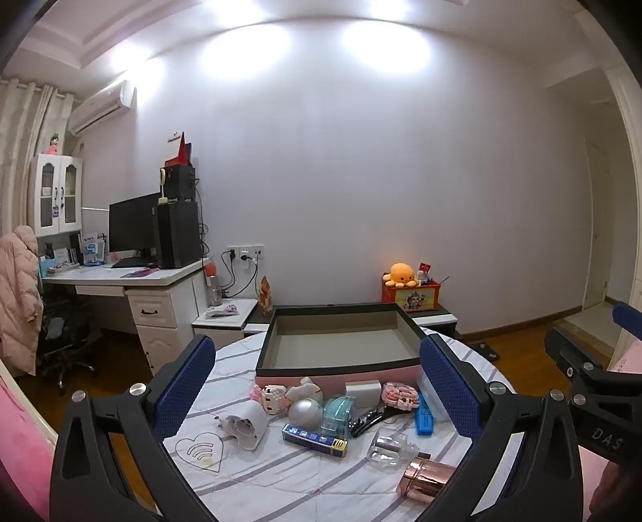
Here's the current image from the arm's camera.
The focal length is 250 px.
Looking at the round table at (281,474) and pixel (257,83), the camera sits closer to the round table at (281,474).
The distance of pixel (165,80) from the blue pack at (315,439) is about 225.5 cm.
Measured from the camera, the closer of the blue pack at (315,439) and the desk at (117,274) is the blue pack.
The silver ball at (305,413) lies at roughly 25.9 cm from the camera.
